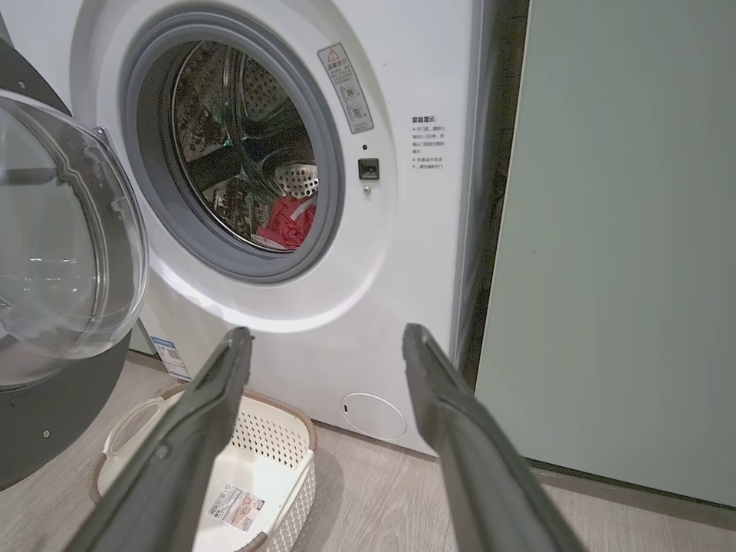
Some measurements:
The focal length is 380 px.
camera range to the clothes located at (290, 222): 25.3 in
depth at the surface at (342, 288): 19.8 in
lens-to-surface at (608, 399) distance: 18.0 in
the surface at (636, 294) depth: 15.0 in
3D dist the clothes located at (290, 222) to the surface at (342, 288): 8.1 in
farther object (the surface at (421, 513) | the surface at (647, 446)): the surface at (421, 513)
the surface at (195, 162) depth value: 26.4 in
the surface at (655, 523) depth: 22.0 in
